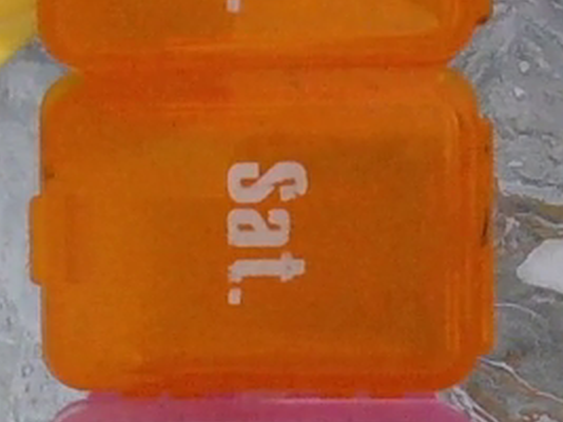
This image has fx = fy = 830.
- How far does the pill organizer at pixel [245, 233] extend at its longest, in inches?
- approx. 1.6 inches
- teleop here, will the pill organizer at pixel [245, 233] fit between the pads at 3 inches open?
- yes
